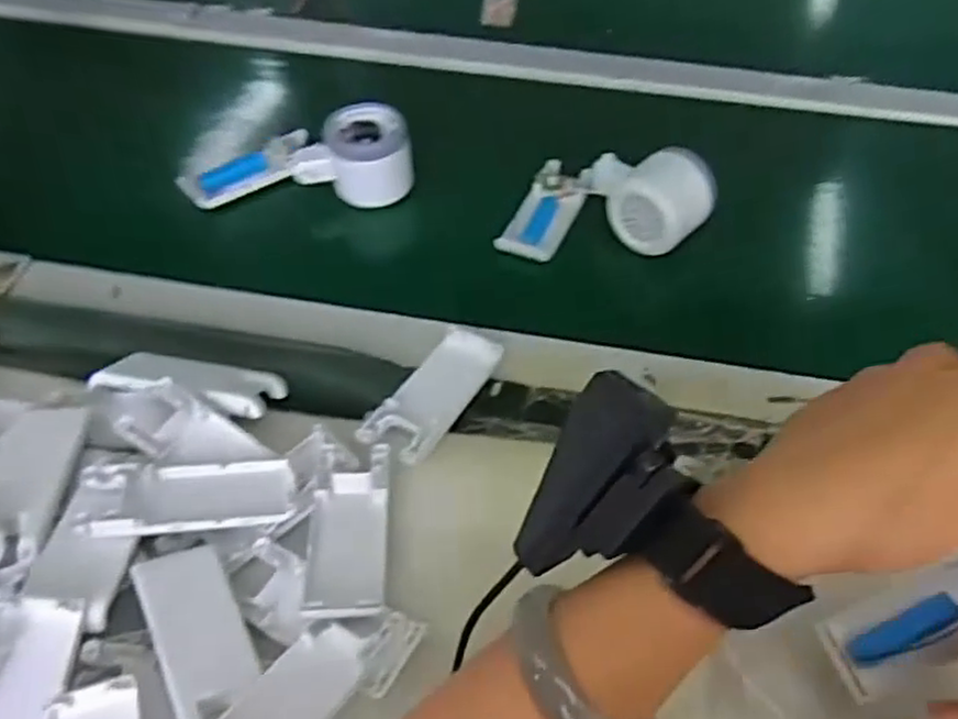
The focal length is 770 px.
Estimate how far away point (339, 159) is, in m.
0.548
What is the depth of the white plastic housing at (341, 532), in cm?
39.1
